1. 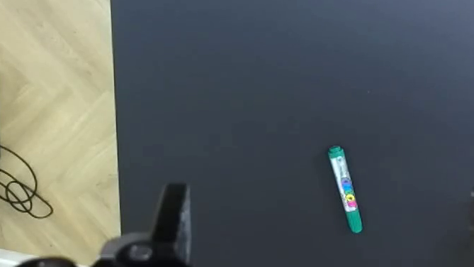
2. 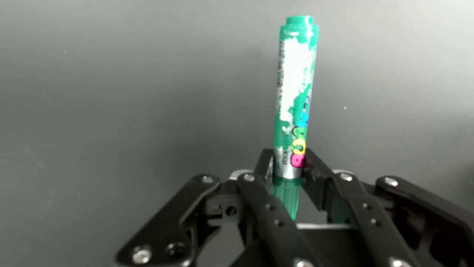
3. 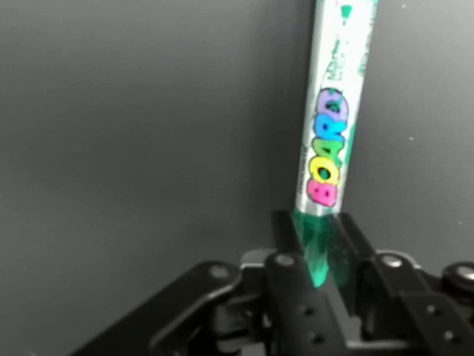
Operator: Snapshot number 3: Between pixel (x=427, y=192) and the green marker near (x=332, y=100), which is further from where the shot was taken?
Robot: Pixel (x=427, y=192).
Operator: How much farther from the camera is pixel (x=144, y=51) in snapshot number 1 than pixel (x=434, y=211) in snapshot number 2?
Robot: 0.589m.
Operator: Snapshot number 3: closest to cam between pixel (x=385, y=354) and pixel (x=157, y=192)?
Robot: Pixel (x=385, y=354).
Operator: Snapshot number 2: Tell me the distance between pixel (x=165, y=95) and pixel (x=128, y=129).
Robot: 0.039m.
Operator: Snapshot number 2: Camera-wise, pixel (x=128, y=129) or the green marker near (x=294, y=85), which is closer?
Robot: The green marker near (x=294, y=85).
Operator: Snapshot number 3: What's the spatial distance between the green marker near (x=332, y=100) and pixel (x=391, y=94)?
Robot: 0.033m.
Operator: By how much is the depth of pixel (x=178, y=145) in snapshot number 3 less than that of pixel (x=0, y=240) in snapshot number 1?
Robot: 1.609m.
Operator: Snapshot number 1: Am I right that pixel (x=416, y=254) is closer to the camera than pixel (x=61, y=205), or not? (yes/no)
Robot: Yes.
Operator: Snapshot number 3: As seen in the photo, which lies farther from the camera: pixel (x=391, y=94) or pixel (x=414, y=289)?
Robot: Pixel (x=391, y=94).
